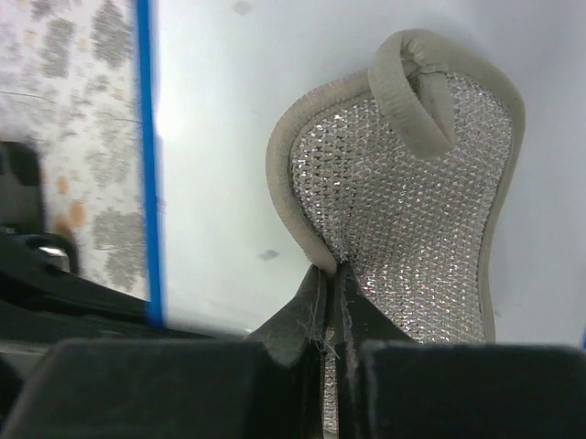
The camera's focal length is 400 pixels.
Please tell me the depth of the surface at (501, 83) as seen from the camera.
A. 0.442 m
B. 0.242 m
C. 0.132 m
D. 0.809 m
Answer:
C
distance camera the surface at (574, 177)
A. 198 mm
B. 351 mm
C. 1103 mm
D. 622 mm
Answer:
A
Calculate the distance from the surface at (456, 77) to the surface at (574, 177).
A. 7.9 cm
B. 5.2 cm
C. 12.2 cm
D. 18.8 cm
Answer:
C
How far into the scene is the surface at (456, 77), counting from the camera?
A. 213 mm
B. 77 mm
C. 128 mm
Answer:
C
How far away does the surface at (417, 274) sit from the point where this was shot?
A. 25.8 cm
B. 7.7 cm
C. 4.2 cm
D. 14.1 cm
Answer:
D
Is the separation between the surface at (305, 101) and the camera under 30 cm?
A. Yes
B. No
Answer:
A
